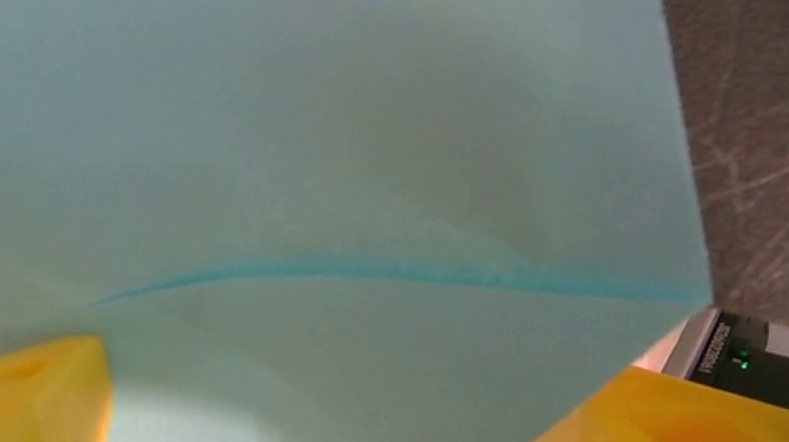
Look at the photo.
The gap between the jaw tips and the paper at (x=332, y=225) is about 0.023 metres.
